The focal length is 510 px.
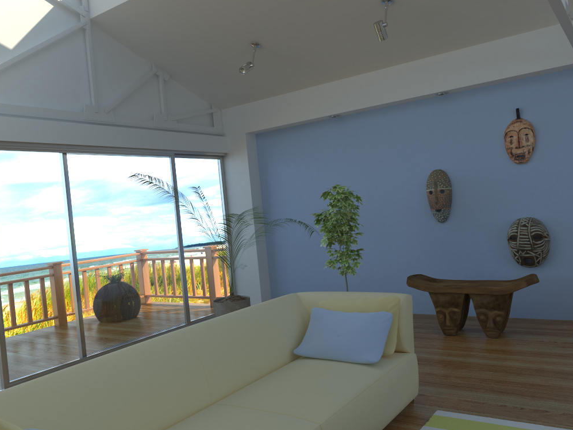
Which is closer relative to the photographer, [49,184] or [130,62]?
[49,184]

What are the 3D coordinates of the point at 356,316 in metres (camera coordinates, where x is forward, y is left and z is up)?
(2.95, -0.40, -0.59)

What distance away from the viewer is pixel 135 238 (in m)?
5.25

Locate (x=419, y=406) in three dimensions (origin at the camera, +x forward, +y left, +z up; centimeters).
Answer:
(300, -78, -112)

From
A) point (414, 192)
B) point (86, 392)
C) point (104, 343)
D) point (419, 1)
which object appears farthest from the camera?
point (414, 192)

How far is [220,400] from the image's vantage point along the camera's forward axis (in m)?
2.49

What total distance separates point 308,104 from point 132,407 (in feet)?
13.8

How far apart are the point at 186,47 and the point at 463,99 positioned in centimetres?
282

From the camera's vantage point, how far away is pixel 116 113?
17.1 ft

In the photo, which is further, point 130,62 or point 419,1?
point 130,62

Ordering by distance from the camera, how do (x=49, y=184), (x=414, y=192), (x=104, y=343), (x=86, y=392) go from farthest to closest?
(x=414, y=192) → (x=104, y=343) → (x=49, y=184) → (x=86, y=392)

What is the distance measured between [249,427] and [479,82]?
382 centimetres

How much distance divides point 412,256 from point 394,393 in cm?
282

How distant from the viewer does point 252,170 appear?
6.31 meters

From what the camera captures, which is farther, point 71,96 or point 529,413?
point 71,96

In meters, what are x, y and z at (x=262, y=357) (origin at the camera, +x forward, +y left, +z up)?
(2.83, 0.13, -0.79)

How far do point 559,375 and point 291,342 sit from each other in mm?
1751

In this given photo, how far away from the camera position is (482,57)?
463 cm

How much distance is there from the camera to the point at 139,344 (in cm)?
242

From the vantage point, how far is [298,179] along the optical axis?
20.0 feet

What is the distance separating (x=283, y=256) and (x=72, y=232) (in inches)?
99.6

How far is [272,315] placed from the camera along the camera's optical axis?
10.1 feet

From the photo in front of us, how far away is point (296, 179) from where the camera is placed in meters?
6.10
